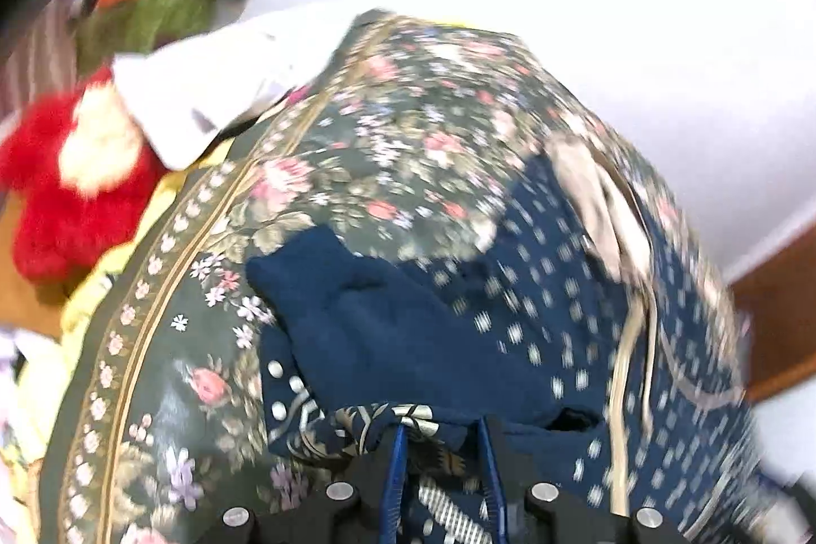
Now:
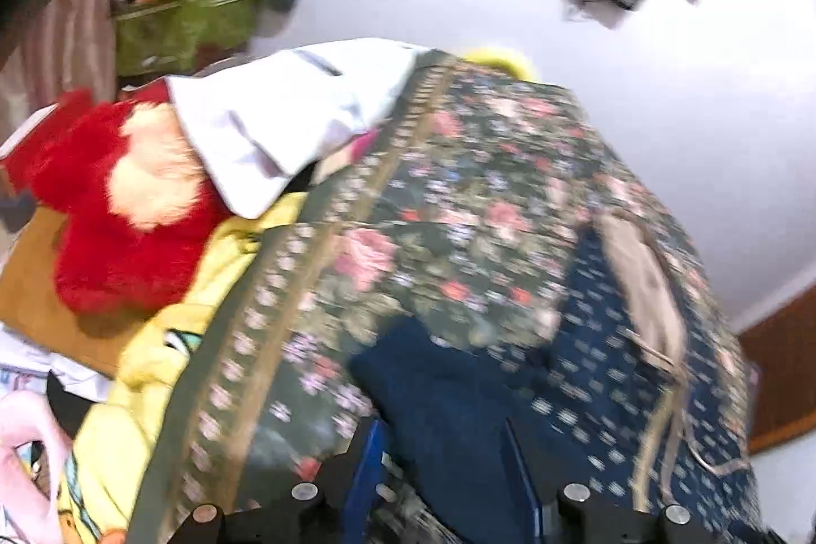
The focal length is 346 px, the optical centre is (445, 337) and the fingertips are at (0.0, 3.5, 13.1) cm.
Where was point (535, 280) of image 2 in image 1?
[472, 196]
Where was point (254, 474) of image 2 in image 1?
[148, 383]
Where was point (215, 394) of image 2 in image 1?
[124, 312]
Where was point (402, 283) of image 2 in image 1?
[317, 202]
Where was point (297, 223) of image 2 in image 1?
[220, 163]
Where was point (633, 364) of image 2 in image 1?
[592, 279]
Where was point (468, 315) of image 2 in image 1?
[393, 231]
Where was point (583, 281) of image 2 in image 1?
[527, 196]
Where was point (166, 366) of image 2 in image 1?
[92, 302]
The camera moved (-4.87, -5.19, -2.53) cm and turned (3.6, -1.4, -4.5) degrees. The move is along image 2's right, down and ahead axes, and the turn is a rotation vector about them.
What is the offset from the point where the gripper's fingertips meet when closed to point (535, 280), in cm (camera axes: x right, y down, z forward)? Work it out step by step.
Match in image 1: (472, 196)
Lens distortion: too large to triangulate
Estimated depth ≈ 33.3 cm
Right of the camera ≈ 9.0 cm
Down from the camera ≈ -5.7 cm
From the fingertips = (right, down, depth) - fingertips = (9.0, -5.7, 33.3) - (0.0, 3.5, 13.1) = (9.0, -9.2, 20.2) cm
Between the fingers? no
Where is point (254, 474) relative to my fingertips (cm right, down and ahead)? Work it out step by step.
Match in image 1: (148, 383)
Lens distortion: too large to triangulate
Estimated depth ≈ 15.6 cm
Right of the camera ≈ -10.3 cm
Down from the camera ≈ 7.4 cm
From the fingertips = (right, down, depth) - fingertips = (-10.3, 7.4, 15.6) - (0.0, 3.5, 13.1) = (-10.3, 3.9, 2.5) cm
Between the fingers? no
